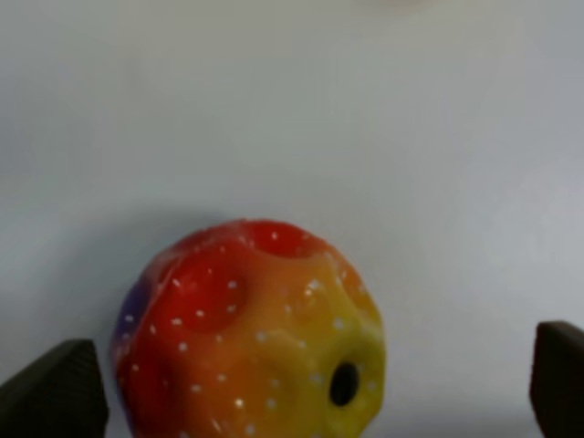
To line the gripper up with the apple at (251,332), it needs to move 0.5 inches to the left.
For the jaws to point directly at the apple at (251,332), the camera frame direction is up.
